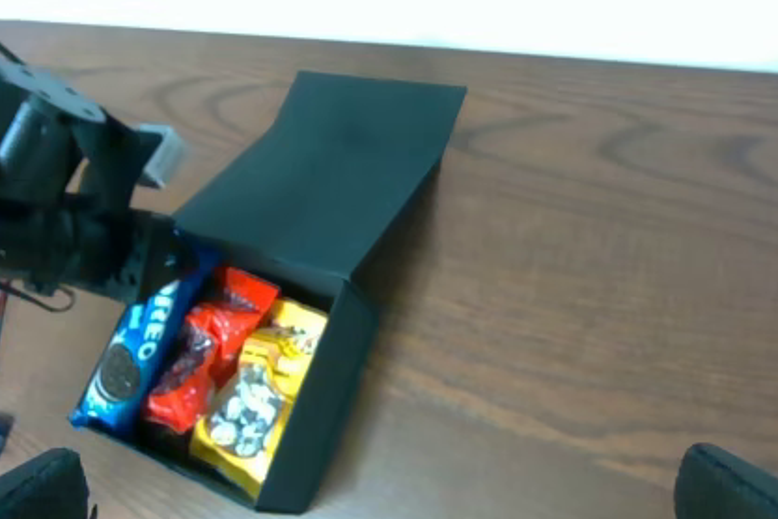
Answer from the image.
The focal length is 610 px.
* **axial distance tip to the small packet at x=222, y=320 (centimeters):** 38
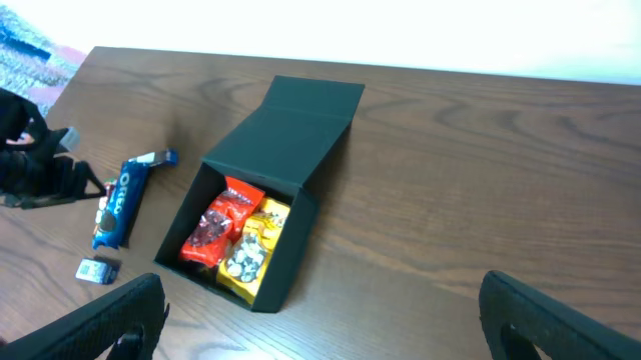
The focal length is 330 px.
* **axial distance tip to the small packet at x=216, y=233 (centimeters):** 35
